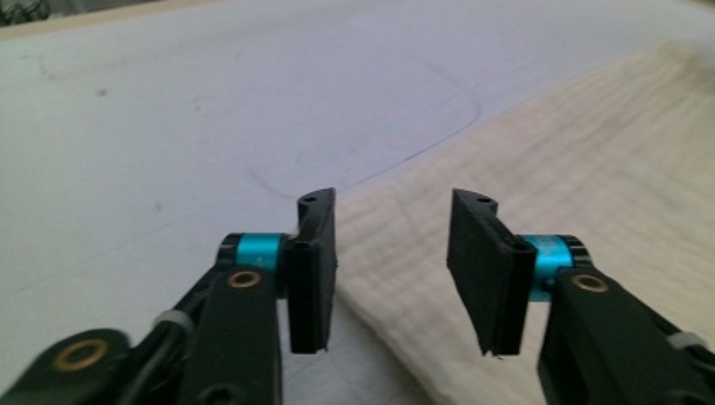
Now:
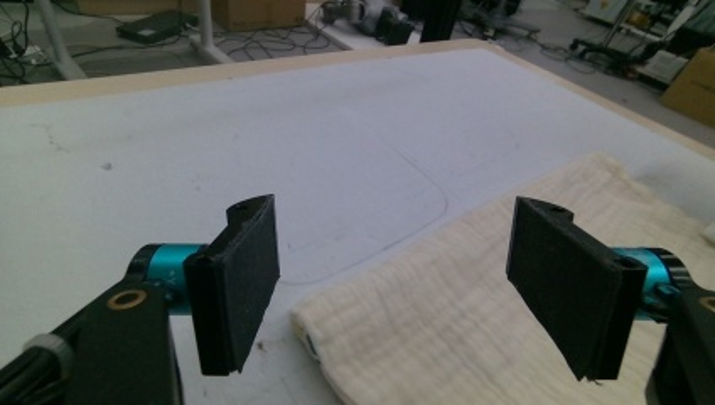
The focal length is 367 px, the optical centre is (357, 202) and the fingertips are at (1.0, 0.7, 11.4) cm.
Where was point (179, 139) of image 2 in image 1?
[177, 61]
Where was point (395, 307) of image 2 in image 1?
[418, 216]
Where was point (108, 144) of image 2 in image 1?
[102, 70]
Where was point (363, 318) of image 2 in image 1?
[380, 226]
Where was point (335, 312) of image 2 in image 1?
[347, 220]
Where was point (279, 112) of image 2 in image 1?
[284, 28]
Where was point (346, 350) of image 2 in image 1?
[361, 261]
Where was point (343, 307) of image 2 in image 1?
[356, 216]
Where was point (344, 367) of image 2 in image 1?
[359, 279]
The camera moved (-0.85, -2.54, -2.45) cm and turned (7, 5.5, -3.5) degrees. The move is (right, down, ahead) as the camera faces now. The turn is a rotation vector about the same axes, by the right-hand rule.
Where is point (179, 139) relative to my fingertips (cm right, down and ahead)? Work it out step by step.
Match in image 1: (177, 61)
Lens distortion: small
Corrected for the turn = (177, 61) rotated by (-7, -5.5, 3.5) degrees = (148, 93)
Parallax in y = 93 - 139 = -46 px
Pixels from centre = 93 - 202 = -109 px
Depth = (focal length * move down - pixels from centre * move ahead) / parallax = (367 * (-2.54) - (-109) * (-2.45)) / (-46) = (-932.18 - 267.05) / (-46) = -1199.23 / (-46) = 26.1 cm
Right of the camera = (x - centre x) * depth / focal length = (179 - 357) * 26.1 / 367 = -12.7 cm
Down from the camera = (y - centre y) * depth / focal length = (139 - 202) * 26.1 / 367 = -4.5 cm
Offset = (right, down, depth) - fingertips = (-12.7, -4.5, 26.1) - (1.0, 0.7, 11.4) = (-13.7, -5.2, 14.7) cm
Between the fingers? no
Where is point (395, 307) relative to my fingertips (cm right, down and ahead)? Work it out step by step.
Match in image 1: (418, 216)
Lens distortion: small
Corrected for the turn = (418, 216) rotated by (-7, -5.5, 3.5) degrees = (380, 264)
Parallax in y = 264 - 307 = -43 px
Pixels from centre = 264 - 202 = 62 px
Depth = (focal length * move down - pixels from centre * move ahead) / parallax = (367 * (-2.54) - 62 * (-2.45)) / (-43) = (-932.18 - (-151.9)) / (-43) = -780.28 / (-43) = 18.1 cm
Right of the camera = (x - centre x) * depth / focal length = (395 - 357) * 18.1 / 367 = 1.9 cm
Down from the camera = (y - centre y) * depth / focal length = (307 - 202) * 18.1 / 367 = 5.2 cm
Offset = (right, down, depth) - fingertips = (1.9, 5.2, 18.1) - (1.0, 0.7, 11.4) = (0.9, 4.5, 6.7) cm
Between the fingers? no
